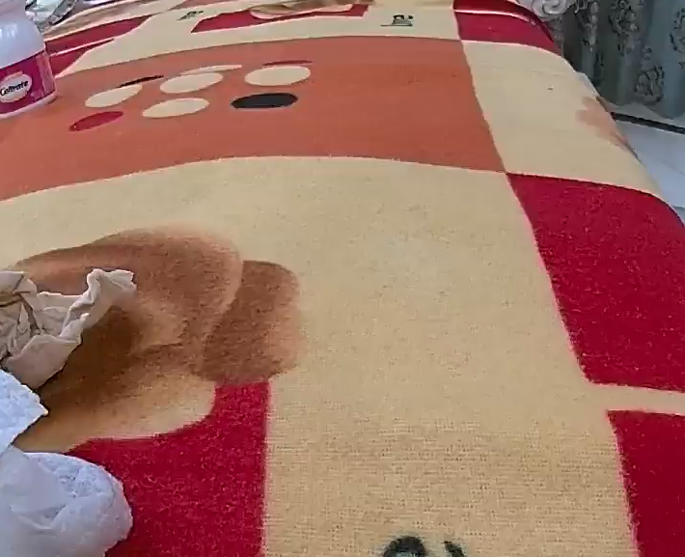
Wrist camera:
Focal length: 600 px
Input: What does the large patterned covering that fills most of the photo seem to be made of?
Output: It seems to be made of soft, woven fabric.
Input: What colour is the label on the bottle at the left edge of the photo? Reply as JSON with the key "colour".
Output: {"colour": "pink"}
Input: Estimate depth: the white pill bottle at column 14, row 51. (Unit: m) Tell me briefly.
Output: 0.379 m.
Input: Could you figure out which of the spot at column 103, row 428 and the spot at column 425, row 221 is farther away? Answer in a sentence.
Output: The spot at column 425, row 221 is the more distant one.
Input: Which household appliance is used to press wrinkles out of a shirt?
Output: A clothes iron
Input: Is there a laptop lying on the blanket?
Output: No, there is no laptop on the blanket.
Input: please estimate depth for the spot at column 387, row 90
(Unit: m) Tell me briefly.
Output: 0.333 m.
